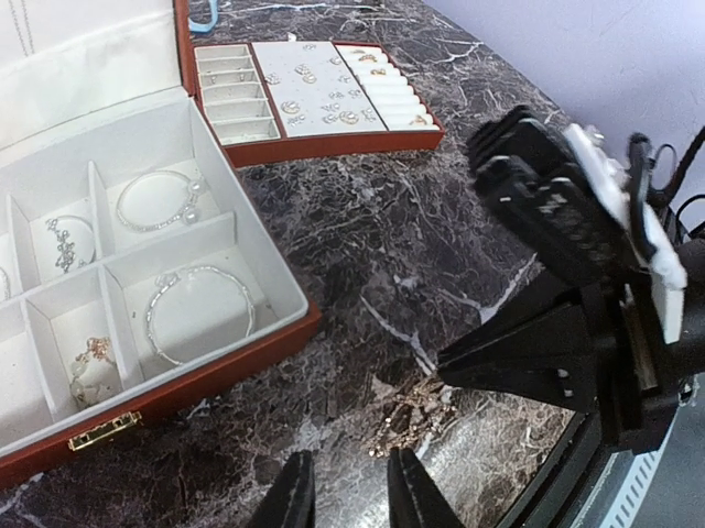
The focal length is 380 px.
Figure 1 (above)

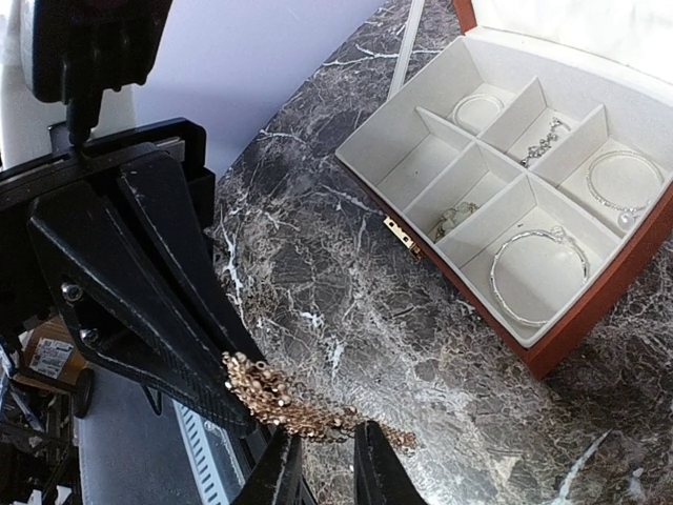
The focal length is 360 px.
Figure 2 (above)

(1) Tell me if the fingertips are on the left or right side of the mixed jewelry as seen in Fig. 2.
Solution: left
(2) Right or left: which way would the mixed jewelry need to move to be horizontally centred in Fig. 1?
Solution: right
